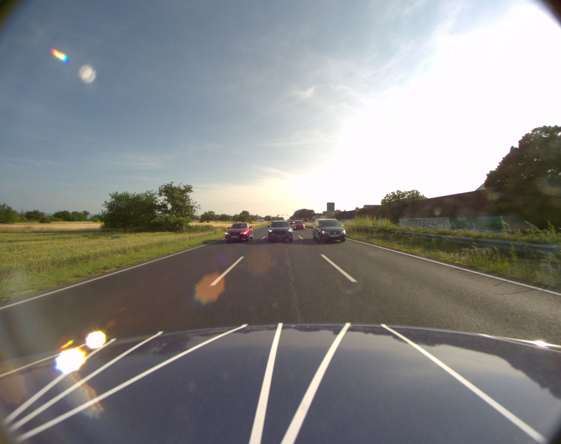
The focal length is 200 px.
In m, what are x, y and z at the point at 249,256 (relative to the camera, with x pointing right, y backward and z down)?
(-1.52, -9.79, 1.67)

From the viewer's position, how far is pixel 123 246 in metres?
13.7

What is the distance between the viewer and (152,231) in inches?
1278

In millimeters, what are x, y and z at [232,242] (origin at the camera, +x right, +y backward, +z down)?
(-3885, -16146, 1688)

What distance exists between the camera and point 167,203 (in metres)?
32.5

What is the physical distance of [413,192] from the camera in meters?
51.0

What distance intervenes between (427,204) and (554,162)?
896 inches

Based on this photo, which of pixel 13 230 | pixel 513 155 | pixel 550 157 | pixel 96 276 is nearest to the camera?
pixel 96 276

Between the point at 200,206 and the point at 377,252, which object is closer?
the point at 377,252

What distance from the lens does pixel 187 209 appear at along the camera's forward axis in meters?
34.5

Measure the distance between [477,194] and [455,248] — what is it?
32.8 m

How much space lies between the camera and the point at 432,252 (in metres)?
8.77

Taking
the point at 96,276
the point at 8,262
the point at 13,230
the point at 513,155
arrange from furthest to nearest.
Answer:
the point at 13,230
the point at 513,155
the point at 8,262
the point at 96,276

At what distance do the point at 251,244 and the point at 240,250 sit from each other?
2.83m

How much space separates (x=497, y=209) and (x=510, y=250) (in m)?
23.4

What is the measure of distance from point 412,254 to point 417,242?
219 cm

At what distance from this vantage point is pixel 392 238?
43.7 ft

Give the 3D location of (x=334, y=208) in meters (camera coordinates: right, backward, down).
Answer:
(8.53, -31.94, -2.18)

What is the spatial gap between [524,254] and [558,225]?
1102 inches

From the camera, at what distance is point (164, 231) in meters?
32.4

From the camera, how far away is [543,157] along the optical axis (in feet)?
63.5

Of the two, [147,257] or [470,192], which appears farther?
[470,192]

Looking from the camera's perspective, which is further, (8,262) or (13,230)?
(13,230)
